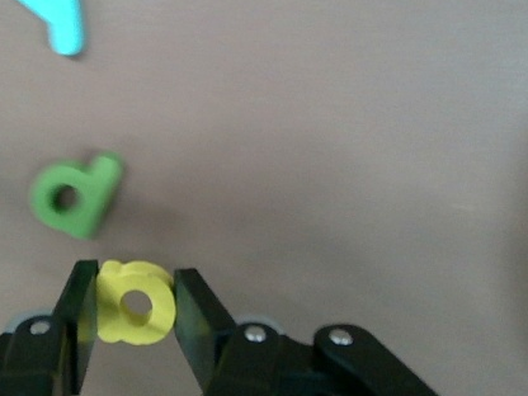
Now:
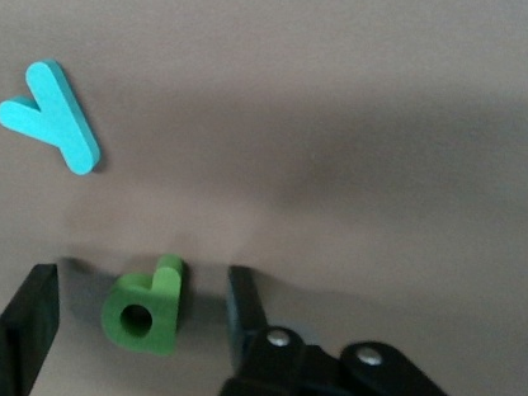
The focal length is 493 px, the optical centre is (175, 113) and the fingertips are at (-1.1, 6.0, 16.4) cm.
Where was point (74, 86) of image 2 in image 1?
out of view
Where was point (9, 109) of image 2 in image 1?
out of view
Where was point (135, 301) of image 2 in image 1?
[70, 182]
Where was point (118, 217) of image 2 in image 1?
[78, 104]
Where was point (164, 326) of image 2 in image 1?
[91, 213]
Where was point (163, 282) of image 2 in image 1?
[101, 174]
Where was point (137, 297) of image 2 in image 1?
[74, 180]
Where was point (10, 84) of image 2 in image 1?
out of view
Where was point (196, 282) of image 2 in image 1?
[129, 181]
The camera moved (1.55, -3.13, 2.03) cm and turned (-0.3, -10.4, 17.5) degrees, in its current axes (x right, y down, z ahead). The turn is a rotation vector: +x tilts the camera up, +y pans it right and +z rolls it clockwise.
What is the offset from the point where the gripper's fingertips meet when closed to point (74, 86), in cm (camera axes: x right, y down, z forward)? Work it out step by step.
Match in image 1: out of view, so can't triangulate
Depth ~ 14.8 cm
Right of the camera = (x - centre x) * depth / focal length = (74 - 175) * 14.8 / 493 = -3.0 cm
Down from the camera = (y - centre y) * depth / focal length = (86 - 113) * 14.8 / 493 = -0.8 cm
Offset = (right, down, depth) - fingertips = (-3.0, -0.8, 14.8) - (-1.1, 6.0, 16.4) = (-1.9, -6.8, -1.6) cm
Between the fingers? no
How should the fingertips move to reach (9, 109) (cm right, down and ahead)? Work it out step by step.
Match in image 1: out of view, so can't triangulate
Depth ~ 14.5 cm
Right of the camera = (x - centre x) * depth / focal length = (9 - 175) * 14.5 / 493 = -4.9 cm
Down from the camera = (y - centre y) * depth / focal length = (109 - 113) * 14.5 / 493 = -0.1 cm
Offset = (right, down, depth) - fingertips = (-4.9, -0.1, 14.5) - (-1.1, 6.0, 16.4) = (-3.8, -6.1, -1.9) cm
Between the fingers? no
